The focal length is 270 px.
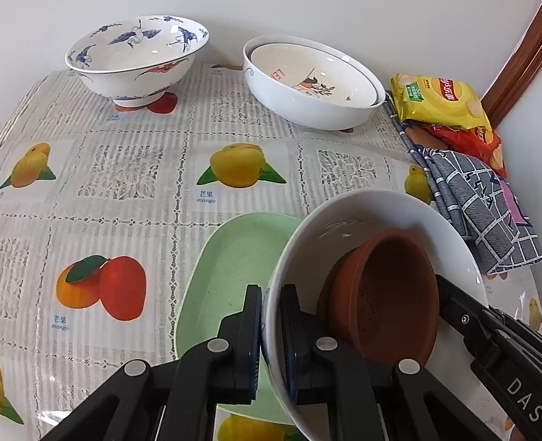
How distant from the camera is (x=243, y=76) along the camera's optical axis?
368mm

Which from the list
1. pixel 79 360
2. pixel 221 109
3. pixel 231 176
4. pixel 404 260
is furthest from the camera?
pixel 221 109

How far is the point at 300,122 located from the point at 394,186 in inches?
5.61

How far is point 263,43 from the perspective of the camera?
0.328m

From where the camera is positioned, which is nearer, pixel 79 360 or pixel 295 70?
pixel 79 360

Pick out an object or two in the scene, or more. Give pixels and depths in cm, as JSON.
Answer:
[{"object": "fruit-print cloth", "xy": [100, 183], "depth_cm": 22.1}, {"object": "green plate", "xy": [231, 270], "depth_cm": 19.5}, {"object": "brown clay dish", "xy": [387, 296], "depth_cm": 12.0}, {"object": "folded grey checked cloth", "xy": [479, 209], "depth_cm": 26.3}, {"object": "blue-patterned footed bowl", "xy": [139, 56], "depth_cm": 30.1}, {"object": "white bowl", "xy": [366, 218], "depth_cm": 12.1}]

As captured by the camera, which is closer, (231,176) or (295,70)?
(231,176)

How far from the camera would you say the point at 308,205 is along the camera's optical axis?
26.6 centimetres

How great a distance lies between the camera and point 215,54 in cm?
37.0

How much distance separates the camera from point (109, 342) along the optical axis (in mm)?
159

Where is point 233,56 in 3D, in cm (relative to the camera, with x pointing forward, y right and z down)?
(37.7, -6.1, -26.6)

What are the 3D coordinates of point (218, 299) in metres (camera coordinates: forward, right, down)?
(0.183, -0.038, 0.056)

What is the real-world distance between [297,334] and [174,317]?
0.137m

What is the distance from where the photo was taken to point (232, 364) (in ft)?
0.240

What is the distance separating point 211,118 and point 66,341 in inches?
10.95

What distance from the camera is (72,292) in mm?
167

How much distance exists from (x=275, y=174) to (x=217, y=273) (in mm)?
126

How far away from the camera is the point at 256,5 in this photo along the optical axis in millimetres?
312
